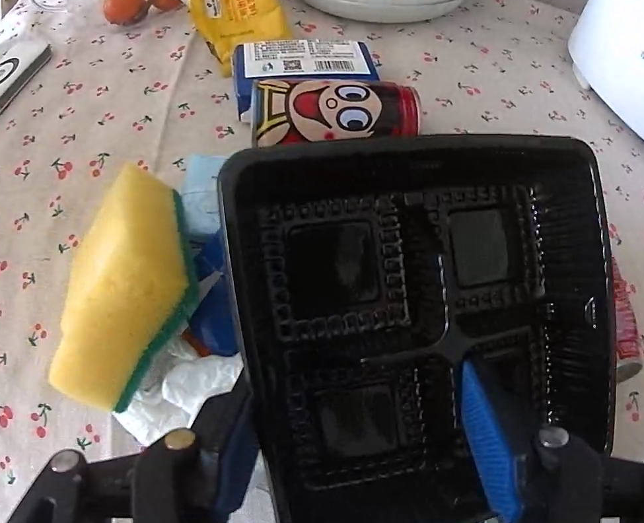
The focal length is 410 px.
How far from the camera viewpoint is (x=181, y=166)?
22.2 centimetres

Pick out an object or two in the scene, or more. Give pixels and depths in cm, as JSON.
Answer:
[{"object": "black plastic tray", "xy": [415, 305], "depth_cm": 11.7}]

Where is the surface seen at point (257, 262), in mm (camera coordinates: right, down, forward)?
(-17, 0, 108)

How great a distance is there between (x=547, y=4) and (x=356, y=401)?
1.571ft

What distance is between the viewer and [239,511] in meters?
0.145

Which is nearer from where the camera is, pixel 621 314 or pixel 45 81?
pixel 621 314

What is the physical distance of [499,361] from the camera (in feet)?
0.387

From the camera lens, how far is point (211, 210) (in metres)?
0.168

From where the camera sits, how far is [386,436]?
117mm

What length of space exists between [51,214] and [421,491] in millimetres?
233

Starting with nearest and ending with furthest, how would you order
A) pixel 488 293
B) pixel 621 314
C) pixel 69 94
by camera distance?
pixel 488 293, pixel 621 314, pixel 69 94

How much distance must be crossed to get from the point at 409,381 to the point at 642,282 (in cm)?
19.5

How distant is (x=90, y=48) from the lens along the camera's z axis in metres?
0.274

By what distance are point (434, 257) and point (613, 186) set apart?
0.220 m

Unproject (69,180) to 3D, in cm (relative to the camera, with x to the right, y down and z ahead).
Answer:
(-15.7, -4.9, 21.3)

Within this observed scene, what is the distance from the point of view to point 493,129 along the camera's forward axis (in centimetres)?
24.5

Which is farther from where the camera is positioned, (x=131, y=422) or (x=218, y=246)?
(x=218, y=246)

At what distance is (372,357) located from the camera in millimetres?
117
